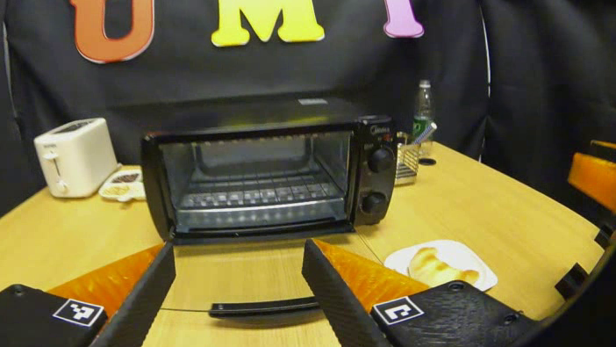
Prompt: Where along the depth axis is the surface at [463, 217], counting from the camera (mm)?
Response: 413 millimeters

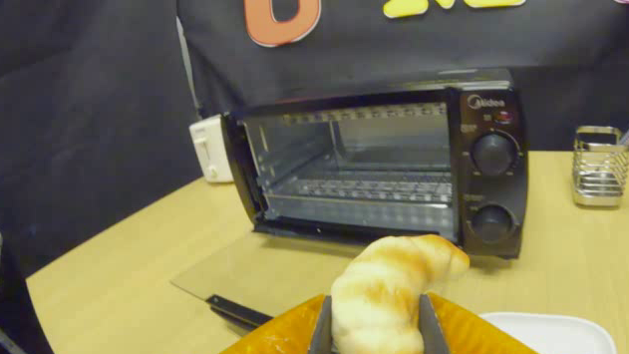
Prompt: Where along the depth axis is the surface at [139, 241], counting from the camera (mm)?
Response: 524 millimeters

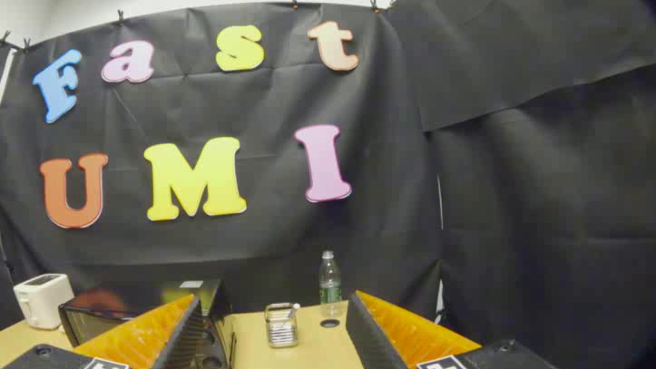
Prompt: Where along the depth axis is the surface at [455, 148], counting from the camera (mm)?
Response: 1021 millimeters

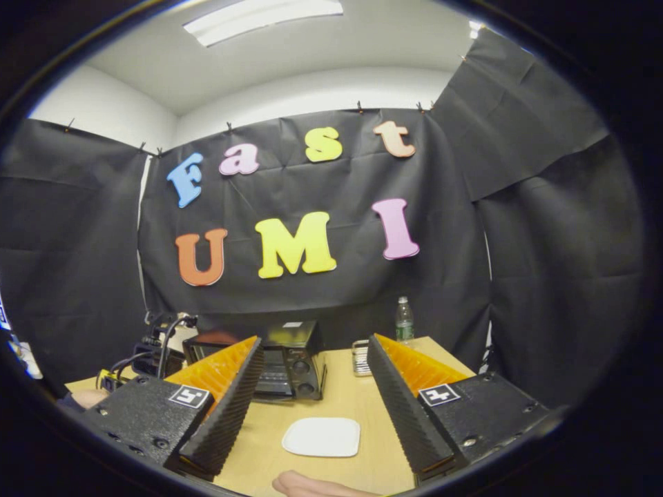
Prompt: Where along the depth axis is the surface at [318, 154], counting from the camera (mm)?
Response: 1117 millimeters

